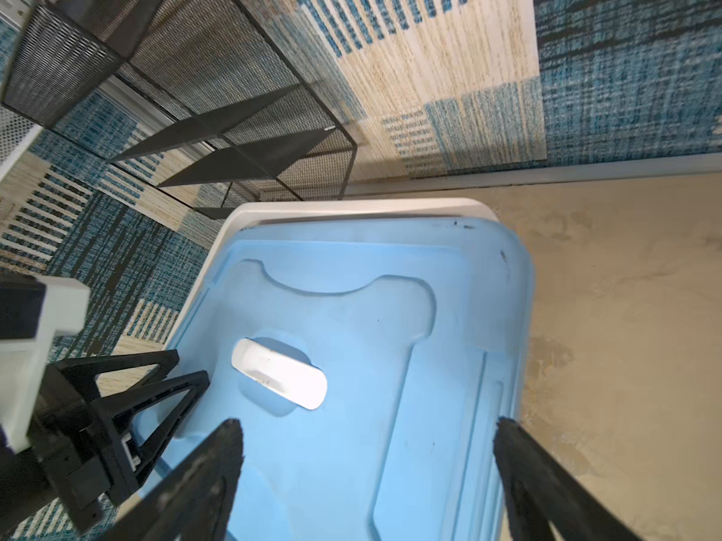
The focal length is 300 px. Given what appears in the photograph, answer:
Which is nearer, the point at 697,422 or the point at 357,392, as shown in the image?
the point at 357,392

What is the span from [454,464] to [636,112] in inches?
14.08

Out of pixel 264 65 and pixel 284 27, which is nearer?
pixel 284 27

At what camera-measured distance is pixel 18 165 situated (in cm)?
48.1

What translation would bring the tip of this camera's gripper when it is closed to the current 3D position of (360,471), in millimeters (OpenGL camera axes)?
(-2, -54, -74)

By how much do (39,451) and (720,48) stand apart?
21.08 inches

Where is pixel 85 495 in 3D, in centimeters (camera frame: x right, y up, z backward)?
(-16.3, -12.5, -18.7)

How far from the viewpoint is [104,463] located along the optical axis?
0.197m

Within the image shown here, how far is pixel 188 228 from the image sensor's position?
26.56 inches

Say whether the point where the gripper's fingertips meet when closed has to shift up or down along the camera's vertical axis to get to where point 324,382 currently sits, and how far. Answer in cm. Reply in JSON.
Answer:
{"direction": "down", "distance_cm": 1.9}

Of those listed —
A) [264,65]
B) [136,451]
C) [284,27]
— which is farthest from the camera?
[264,65]

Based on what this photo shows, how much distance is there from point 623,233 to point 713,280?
7.2cm

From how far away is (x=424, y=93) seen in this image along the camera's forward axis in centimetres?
36.1

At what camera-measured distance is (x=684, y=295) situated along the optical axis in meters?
0.251

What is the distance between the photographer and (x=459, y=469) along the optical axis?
144mm

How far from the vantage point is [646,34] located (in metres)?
0.240

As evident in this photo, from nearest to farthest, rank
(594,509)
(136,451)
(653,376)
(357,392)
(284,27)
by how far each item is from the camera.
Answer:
(594,509) → (357,392) → (136,451) → (653,376) → (284,27)

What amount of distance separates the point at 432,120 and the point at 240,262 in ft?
0.944

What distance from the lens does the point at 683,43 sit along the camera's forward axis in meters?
0.236

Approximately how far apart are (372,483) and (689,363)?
267 millimetres

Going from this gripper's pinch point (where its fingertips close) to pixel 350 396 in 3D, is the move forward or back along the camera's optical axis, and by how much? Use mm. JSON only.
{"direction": "forward", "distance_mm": 94}

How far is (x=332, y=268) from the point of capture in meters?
0.240

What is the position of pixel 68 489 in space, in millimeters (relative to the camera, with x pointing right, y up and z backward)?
(-168, -118, -181)

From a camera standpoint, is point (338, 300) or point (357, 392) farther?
point (338, 300)

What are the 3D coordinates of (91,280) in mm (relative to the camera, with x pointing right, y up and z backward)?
(-480, -16, -558)

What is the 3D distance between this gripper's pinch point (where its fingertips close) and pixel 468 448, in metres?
0.077

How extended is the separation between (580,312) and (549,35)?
23.9cm
